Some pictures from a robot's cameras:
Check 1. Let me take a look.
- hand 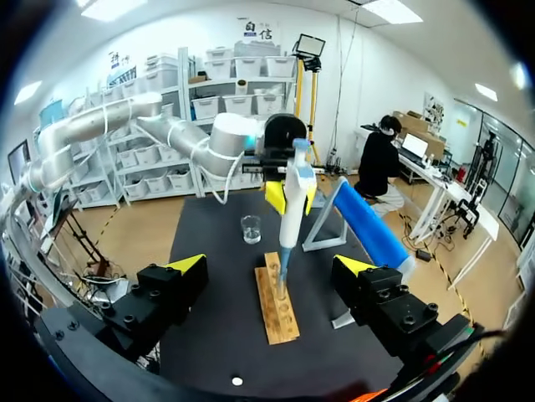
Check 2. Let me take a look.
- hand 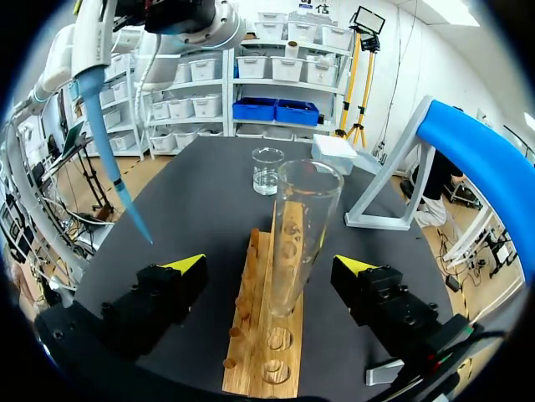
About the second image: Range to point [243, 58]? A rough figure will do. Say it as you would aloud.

One hundred twenty-eight centimetres.

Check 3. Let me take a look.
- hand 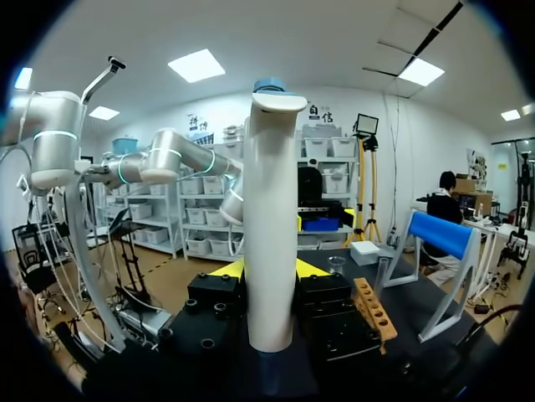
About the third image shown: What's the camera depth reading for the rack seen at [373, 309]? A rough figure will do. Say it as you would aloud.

Twenty-seven centimetres.

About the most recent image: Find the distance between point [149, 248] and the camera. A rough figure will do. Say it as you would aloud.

Two hundred fifty-five centimetres.

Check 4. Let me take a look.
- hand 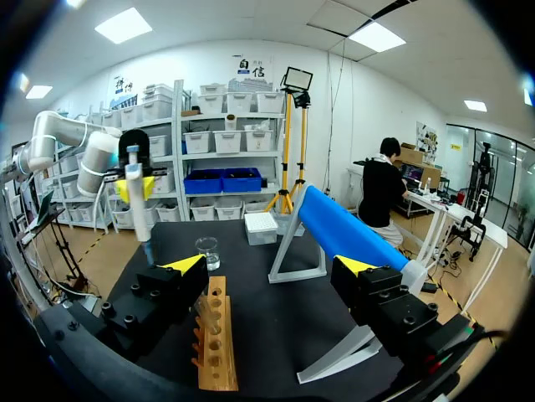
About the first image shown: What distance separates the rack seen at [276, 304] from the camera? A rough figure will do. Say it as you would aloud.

Thirty-five centimetres.

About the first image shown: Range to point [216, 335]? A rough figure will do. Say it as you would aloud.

Thirty-three centimetres.

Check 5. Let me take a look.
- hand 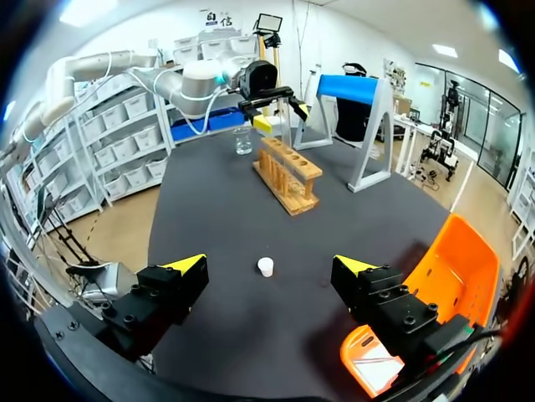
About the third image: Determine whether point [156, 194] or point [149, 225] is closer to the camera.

Point [156, 194].

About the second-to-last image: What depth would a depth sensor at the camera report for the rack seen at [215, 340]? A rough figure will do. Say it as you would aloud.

Twenty centimetres.

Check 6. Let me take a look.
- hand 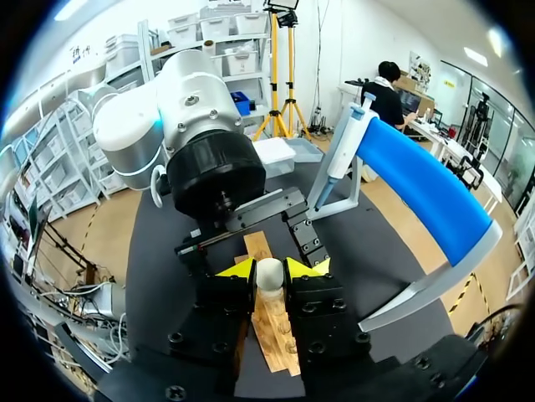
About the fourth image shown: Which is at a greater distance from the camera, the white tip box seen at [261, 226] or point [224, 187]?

Point [224, 187].

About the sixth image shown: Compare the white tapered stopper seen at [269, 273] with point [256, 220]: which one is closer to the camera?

The white tapered stopper seen at [269, 273].

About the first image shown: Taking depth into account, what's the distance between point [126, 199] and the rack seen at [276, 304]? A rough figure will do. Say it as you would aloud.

Two hundred fifty-nine centimetres.

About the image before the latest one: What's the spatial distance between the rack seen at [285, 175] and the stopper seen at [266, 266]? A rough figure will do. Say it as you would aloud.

Eighteen centimetres.

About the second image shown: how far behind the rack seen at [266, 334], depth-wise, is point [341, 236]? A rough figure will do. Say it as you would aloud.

Fourteen centimetres.

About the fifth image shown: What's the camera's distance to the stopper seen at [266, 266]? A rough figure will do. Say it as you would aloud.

Twenty-three centimetres.

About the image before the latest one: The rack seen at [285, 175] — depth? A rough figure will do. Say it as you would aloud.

Thirty-four centimetres.

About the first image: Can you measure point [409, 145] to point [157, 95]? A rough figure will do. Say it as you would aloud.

Two hundred thirty-eight centimetres.

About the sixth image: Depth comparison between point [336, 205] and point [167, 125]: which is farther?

Point [336, 205].

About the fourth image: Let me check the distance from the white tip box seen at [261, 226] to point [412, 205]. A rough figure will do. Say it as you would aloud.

Three hundred ten centimetres.

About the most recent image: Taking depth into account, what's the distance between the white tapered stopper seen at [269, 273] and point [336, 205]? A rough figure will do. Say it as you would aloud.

Thirty-six centimetres.

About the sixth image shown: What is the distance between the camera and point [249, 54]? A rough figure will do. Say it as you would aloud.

One hundred nineteen centimetres.

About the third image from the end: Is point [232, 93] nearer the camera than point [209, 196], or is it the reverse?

Point [232, 93].

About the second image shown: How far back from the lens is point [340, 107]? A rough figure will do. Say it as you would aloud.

One hundred eighty-five centimetres.

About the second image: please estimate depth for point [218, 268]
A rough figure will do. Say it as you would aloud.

Twenty-three centimetres.

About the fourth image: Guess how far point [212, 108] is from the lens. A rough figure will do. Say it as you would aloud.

One hundred sixty-seven centimetres.

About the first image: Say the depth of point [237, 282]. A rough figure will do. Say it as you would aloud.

Forty-seven centimetres.

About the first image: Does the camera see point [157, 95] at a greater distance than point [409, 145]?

No.

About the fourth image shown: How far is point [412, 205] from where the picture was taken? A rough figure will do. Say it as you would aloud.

Two hundred thirty-eight centimetres.

